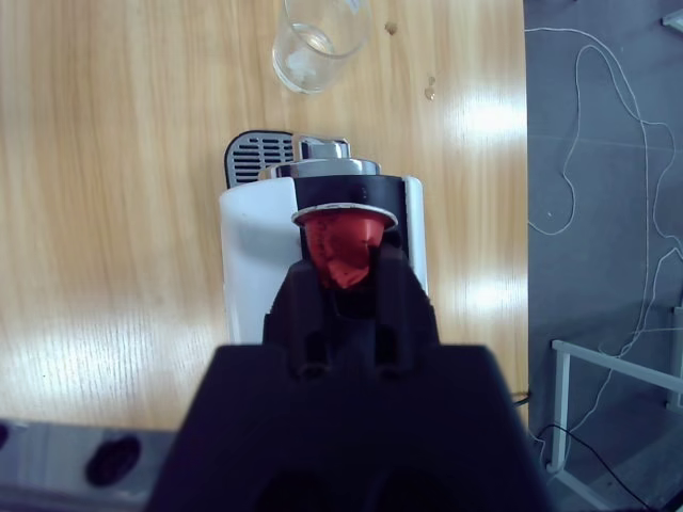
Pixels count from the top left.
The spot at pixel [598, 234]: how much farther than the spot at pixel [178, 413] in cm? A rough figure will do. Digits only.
138
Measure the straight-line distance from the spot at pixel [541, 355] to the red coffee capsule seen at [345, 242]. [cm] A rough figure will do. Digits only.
184
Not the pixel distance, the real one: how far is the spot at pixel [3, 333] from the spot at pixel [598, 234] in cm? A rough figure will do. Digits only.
218
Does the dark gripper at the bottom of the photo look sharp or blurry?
The dark gripper at the bottom looks blurry.
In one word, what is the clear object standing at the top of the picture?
Glass
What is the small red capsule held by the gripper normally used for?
It is normally used to brew a single serving of coffee in a machine.
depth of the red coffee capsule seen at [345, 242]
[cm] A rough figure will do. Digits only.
11
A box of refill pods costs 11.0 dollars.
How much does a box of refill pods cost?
A box of refill pods costs 11.0 dollars.
